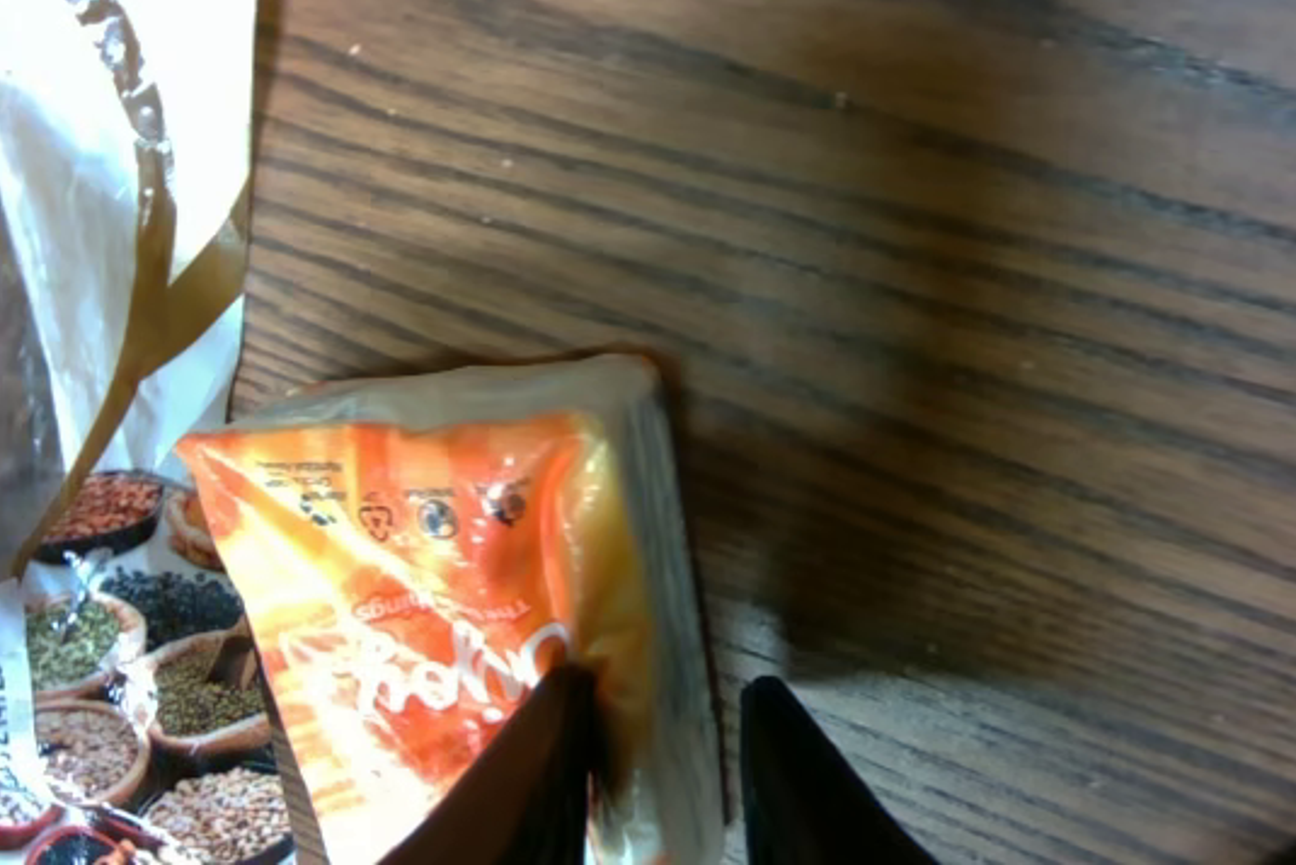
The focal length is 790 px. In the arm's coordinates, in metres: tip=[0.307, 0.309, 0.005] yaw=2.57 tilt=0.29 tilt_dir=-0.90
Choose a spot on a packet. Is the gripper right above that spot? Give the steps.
Packet: at (442, 505)
Where the gripper would land: (672, 714)
Error right in the picture ≈ -0.026 m
Error up in the picture ≈ 0.027 m
Picture right, in the arm's axes = (cos(yaw), sin(yaw)) = (cos(2.57), sin(2.57)) = (-0.841, 0.541)
Picture up, in the arm's axes = (-sin(yaw), cos(yaw)) = (-0.541, -0.841)
Move = error right × picture right + error up × picture up = -0.026 × (-0.841, 0.541) + 0.027 × (-0.541, -0.841) = (0.007, -0.037) m
Goal = tip + move = (0.307, 0.309) + (0.007, -0.037) = (0.314, 0.272) m
Length of the move = √(0.007² + (-0.037)²) = 0.038 m
Lined up (within 0.02 m)? 0.038 ≥ 0.02, so no
